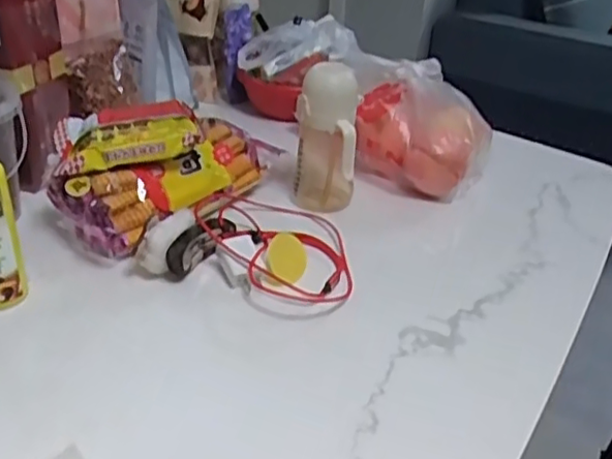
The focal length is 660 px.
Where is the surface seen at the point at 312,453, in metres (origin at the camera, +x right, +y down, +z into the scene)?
(0.006, 0.209, 0.616)

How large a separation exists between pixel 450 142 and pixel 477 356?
0.959ft

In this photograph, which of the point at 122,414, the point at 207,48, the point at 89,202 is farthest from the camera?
the point at 207,48

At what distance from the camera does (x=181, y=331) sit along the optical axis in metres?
0.639

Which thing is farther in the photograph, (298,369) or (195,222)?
(195,222)

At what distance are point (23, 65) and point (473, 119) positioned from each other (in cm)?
54.8

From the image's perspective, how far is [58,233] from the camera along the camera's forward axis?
74.3 cm

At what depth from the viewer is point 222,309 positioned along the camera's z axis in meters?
0.657

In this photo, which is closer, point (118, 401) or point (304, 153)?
point (118, 401)

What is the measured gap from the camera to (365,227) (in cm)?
84.4

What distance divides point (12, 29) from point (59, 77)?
120mm

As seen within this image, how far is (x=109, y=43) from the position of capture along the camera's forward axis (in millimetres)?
903

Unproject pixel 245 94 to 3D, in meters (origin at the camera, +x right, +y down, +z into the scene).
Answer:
(-0.099, -0.220, 1.073)

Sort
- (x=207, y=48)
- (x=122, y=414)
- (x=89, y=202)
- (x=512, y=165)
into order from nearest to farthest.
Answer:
(x=122, y=414), (x=89, y=202), (x=512, y=165), (x=207, y=48)

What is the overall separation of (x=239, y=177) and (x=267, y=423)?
0.313 m

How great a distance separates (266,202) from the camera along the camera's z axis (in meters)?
0.809

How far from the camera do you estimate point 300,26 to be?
99.7 cm

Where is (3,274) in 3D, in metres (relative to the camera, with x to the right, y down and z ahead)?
(-0.280, 0.042, 0.607)

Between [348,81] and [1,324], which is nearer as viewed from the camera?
[1,324]

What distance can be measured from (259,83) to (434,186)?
341mm

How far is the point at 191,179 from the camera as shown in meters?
0.748

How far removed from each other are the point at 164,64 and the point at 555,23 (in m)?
1.762

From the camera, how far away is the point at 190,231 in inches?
26.84
